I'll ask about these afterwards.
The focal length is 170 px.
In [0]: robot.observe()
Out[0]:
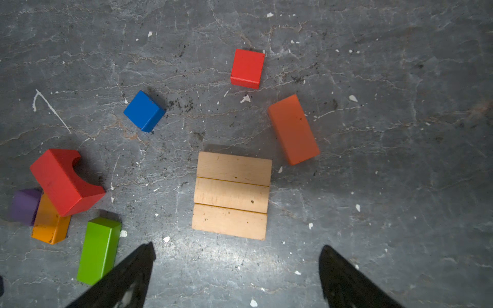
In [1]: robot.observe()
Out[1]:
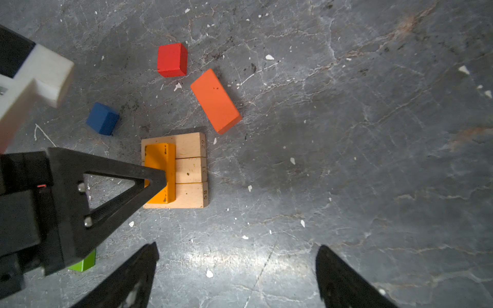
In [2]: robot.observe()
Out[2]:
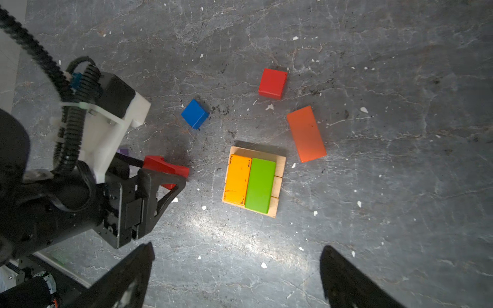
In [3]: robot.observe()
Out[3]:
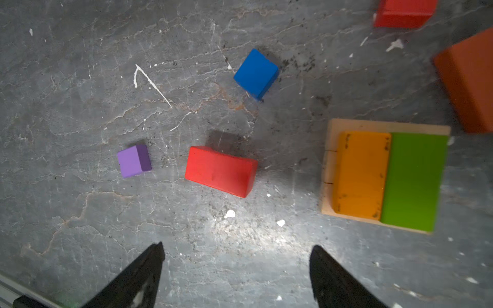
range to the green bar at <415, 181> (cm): 11.3
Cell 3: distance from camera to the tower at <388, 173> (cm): 11.8
